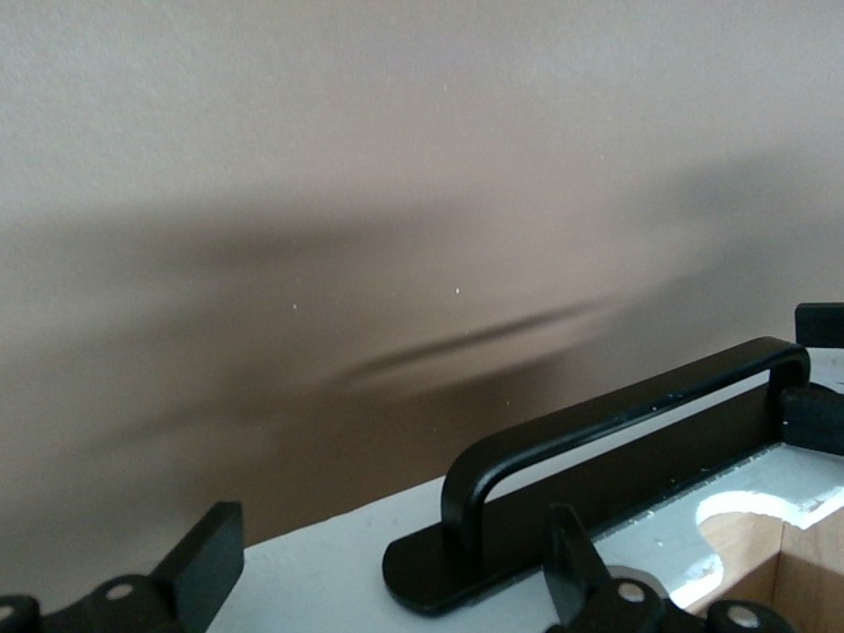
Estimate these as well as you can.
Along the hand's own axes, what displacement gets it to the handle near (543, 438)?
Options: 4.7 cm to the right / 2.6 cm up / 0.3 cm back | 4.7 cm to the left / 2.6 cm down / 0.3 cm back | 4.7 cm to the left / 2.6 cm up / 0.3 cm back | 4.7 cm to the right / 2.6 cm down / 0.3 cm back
4.7 cm to the right / 2.6 cm up / 0.3 cm back
